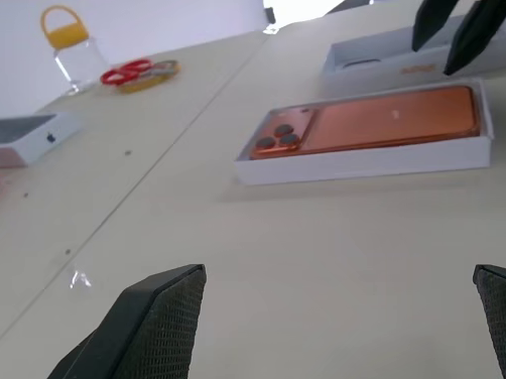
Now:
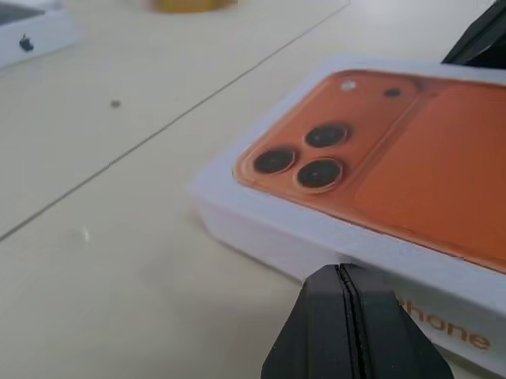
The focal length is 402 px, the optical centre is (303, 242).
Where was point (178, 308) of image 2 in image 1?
[206, 212]
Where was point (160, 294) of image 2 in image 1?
[196, 212]
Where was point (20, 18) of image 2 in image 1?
[43, 122]
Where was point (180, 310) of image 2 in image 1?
[207, 213]
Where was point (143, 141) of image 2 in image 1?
[156, 163]
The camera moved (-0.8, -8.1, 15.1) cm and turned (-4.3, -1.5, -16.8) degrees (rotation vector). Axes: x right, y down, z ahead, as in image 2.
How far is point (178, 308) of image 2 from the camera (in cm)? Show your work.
In image 1: (206, 212)
Lens distortion: small
Corrected for the turn = (206, 212) rotated by (4.3, 1.5, 16.8) degrees = (233, 157)
Disparity in y = 157 − 308 = -151 px
Pixels from centre = 157 − 242 = -85 px
Depth = (focal length × move down − pixels from centre × move ahead) ÷ disparity = (402 × (-8.1) − (-85) × 15.1) ÷ (-151) = (-3256.2 − (-1283.5)) ÷ (-151) = -1972.7 ÷ (-151) = 13.1 cm
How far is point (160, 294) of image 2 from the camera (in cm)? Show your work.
In image 1: (196, 212)
Lens distortion: small
Corrected for the turn = (196, 212) rotated by (4.3, 1.5, 16.8) degrees = (224, 154)
Disparity in y = 154 − 294 = -140 px
Pixels from centre = 154 − 242 = -88 px
Depth = (focal length × move down − pixels from centre × move ahead) ÷ disparity = (402 × (-8.1) − (-88) × 15.1) ÷ (-140) = (-3256.2 − (-1328.8)) ÷ (-140) = -1927.4 ÷ (-140) = 13.8 cm
